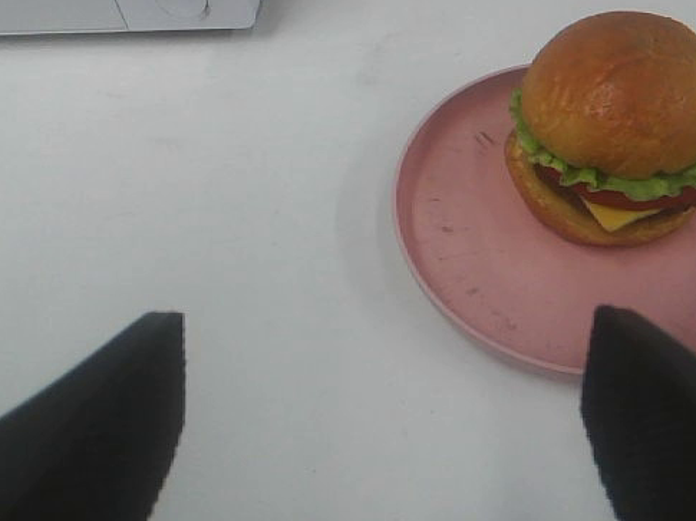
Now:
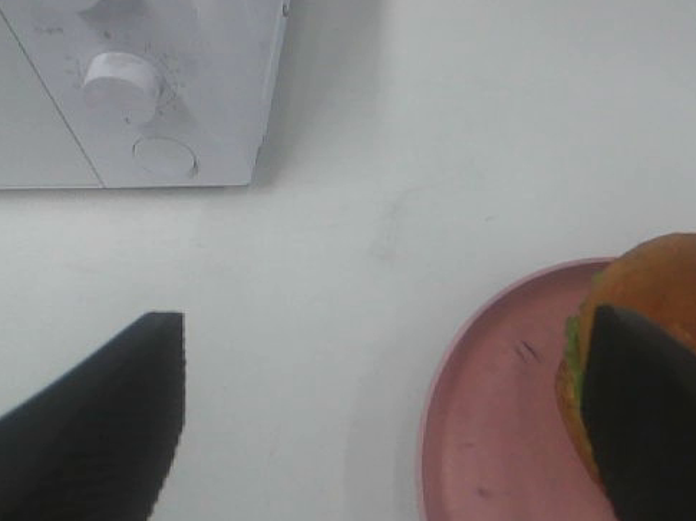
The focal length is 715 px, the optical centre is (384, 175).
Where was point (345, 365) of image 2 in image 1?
[335, 157]
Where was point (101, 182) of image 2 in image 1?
[126, 26]
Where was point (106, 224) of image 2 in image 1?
[131, 64]
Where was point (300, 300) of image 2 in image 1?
[297, 114]
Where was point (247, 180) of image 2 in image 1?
[251, 22]
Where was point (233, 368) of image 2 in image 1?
[242, 160]
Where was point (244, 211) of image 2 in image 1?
[248, 53]
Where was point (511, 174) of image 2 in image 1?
[477, 23]
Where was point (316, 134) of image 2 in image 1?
out of view
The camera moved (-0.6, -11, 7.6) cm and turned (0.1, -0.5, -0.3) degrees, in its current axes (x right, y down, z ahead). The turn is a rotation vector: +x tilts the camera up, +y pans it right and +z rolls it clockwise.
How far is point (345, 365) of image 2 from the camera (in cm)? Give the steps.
Same point in image 1: (335, 157)
Lens distortion: small
With the camera's turn undone = (335, 157) rotated by (-0.1, 0.5, 0.3) degrees = (341, 158)
Disparity in y = 158 - 365 = -207 px
Pixels from centre = 158 - 175 = -17 px
Depth = (focal length · move down - pixels from centre · move ahead) / disparity = (715 · (-11) - (-17) · 7.6) / (-207) = (-7865 - (-129.2)) / (-207) = -7735.8 / (-207) = 37.4 cm
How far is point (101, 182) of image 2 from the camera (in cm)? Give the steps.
Same point in image 1: (126, 26)
Lens distortion: small
With the camera's turn undone = (126, 26) rotated by (-0.1, 0.5, 0.3) degrees = (134, 26)
Disparity in y = 26 - 182 = -156 px
Pixels from centre = 26 - 175 = -149 px
Depth = (focal length · move down - pixels from centre · move ahead) / disparity = (715 · (-11) - (-149) · 7.6) / (-156) = (-7865 - (-1132.4)) / (-156) = -6732.6 / (-156) = 43.2 cm
